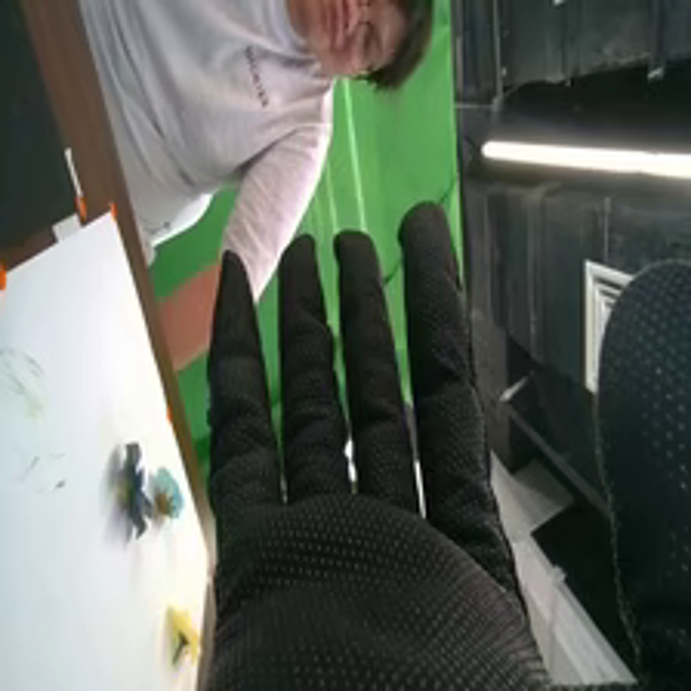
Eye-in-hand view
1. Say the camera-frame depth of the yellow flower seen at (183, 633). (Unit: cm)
35.3
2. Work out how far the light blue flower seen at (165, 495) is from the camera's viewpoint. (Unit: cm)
36.2
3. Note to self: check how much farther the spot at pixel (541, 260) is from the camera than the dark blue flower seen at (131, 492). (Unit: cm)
162.4
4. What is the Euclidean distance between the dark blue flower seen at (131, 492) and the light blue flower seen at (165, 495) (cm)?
5.9
